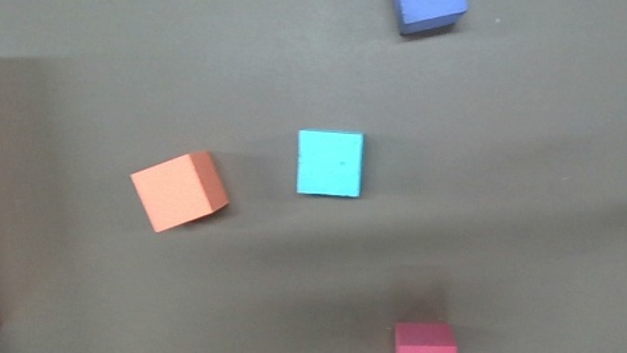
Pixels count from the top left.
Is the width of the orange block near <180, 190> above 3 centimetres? yes
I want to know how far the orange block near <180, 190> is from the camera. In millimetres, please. 483 millimetres
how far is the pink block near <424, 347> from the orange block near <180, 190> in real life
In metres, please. 0.283 metres
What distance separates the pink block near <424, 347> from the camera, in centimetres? 51.8 centimetres
